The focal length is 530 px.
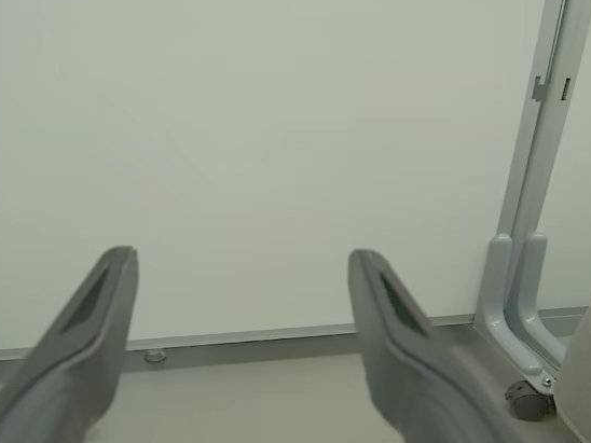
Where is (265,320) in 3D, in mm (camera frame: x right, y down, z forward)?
(-50, 168, 886)

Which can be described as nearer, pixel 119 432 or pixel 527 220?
pixel 119 432

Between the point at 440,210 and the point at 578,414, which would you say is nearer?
the point at 578,414

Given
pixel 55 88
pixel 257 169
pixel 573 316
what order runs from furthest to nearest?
pixel 573 316
pixel 257 169
pixel 55 88

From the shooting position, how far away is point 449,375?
79 mm

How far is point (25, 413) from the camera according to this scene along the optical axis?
0.07 m

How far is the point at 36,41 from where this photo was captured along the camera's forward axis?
0.64 m

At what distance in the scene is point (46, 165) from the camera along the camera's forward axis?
2.290 ft

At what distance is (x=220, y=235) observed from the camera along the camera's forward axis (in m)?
0.81

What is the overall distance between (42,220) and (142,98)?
0.23m

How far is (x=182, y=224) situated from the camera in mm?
783

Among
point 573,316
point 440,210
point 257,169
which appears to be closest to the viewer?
point 257,169

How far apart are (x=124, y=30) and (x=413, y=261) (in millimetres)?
576

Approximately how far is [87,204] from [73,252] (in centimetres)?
8.2

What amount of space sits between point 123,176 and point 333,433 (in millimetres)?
489

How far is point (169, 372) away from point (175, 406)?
0.294 ft

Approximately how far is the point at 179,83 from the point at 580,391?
63.7cm

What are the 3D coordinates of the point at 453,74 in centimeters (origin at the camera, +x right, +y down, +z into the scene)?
(22.8, -21.3, 80.8)

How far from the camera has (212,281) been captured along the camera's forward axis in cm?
83.3

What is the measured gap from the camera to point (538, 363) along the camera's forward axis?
2.845ft

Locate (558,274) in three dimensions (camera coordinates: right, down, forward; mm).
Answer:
(466, 96, 1002)

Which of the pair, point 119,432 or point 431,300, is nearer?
point 119,432

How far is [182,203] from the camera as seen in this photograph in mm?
772
